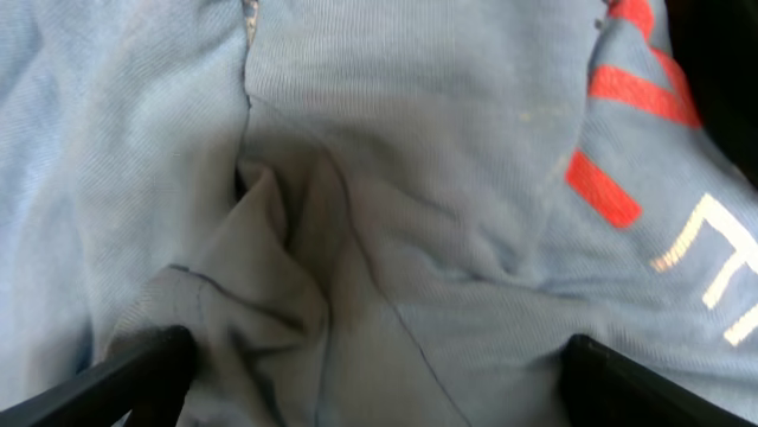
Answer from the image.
Q1. Do you need to move left to be aligned with the garment @ (454, 229)? Reply YES or NO.
A1. NO

Q2. Along the approach vector, what's the offset from the TCP to the garment @ (454, 229)? In centimeters, please.
A2. The garment @ (454, 229) lies ahead of the gripper tips, along the gripper axis, by 1.6 cm.

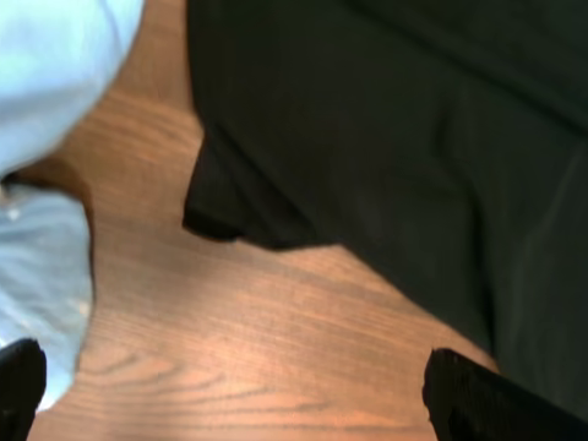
Q3. Do you need to move left to be aligned with the black garment @ (414, 118)? Reply YES or NO.
A3. NO

Q4. Along the approach vector, what's the offset from the TCP to the black garment @ (414, 118)? In centimeters, please.
A4. The black garment @ (414, 118) lies ahead of the gripper tips, along the gripper axis, by 16.9 cm.

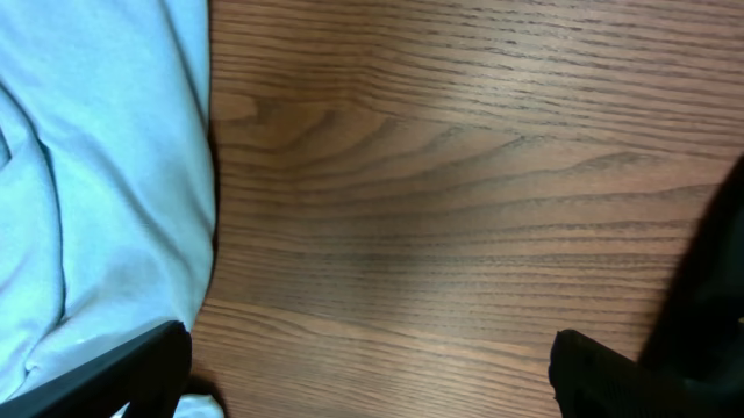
Q5. Do you need to move left to be aligned with the garment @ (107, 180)? Reply YES or NO.
A5. YES

Q6. Along the approach vector, what's the offset from the TCP to the garment? In centimeters, please.
A6. The garment lies ahead of the gripper tips, along the gripper axis, by 11.1 cm.

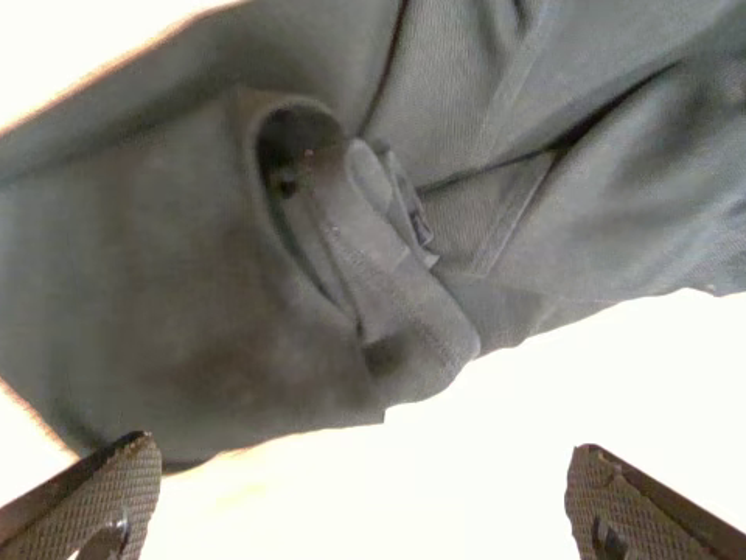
Q7. Along the approach vector, what's the offset from the TCP to the black garment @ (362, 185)? In centimeters, please.
A7. The black garment lies ahead of the gripper tips, along the gripper axis, by 10.1 cm.

